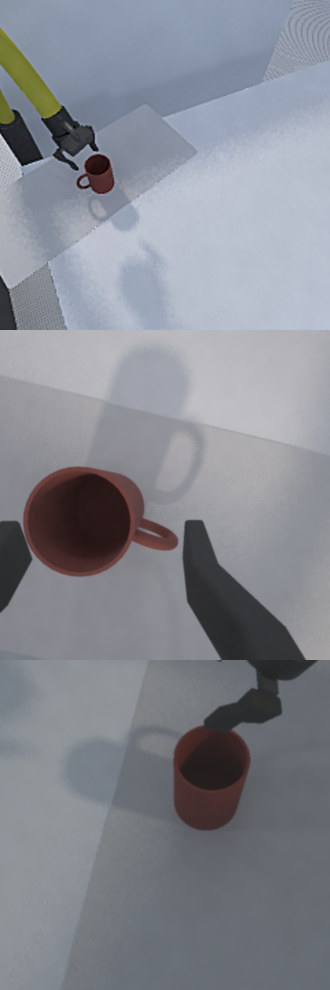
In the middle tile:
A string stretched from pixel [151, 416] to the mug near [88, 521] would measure 5 in.
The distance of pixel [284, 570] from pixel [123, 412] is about 10 in.
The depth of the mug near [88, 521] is 11 in.
